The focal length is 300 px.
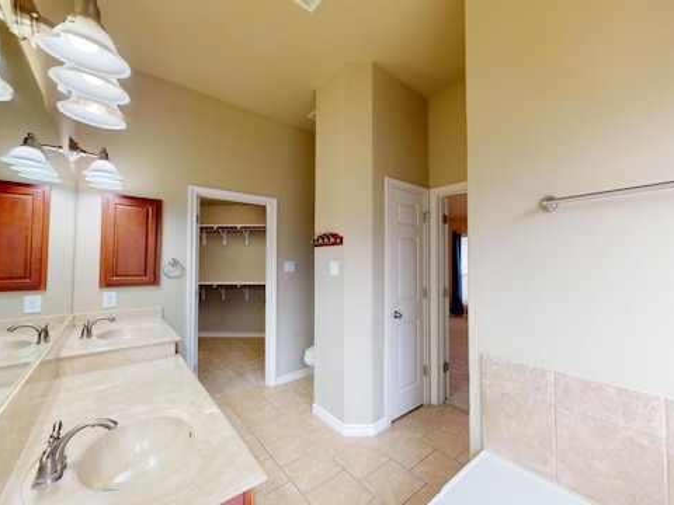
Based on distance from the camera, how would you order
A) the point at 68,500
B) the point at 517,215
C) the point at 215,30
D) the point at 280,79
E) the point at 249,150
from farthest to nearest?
1. the point at 249,150
2. the point at 280,79
3. the point at 215,30
4. the point at 517,215
5. the point at 68,500

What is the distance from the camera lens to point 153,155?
2.80 metres

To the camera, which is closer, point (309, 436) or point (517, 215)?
point (517, 215)

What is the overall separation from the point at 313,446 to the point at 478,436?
1425mm

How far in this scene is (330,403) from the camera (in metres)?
2.47

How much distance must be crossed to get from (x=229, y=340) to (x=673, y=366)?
539cm

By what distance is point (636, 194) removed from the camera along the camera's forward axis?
758 mm

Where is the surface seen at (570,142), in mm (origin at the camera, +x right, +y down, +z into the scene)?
(800, -376, 903)

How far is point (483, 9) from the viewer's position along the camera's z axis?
3.83ft

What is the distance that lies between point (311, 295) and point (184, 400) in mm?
2266

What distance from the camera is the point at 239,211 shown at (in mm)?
5244

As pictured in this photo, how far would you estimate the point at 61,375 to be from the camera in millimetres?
1736

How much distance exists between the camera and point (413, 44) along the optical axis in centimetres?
209

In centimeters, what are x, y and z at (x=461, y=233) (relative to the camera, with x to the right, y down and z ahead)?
(317, -48, 703)

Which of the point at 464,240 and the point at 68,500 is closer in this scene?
the point at 68,500

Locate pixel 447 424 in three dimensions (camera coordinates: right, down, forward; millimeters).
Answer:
(924, 1411, 2325)

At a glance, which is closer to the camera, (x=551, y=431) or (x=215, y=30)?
(x=551, y=431)

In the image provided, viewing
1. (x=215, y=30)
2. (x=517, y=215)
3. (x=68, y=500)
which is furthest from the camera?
(x=215, y=30)

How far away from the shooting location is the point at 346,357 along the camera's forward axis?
2.34 metres

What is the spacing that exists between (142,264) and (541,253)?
9.52 ft

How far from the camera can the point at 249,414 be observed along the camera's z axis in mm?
2688

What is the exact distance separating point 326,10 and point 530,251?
194 cm

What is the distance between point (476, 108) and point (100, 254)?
2812 mm
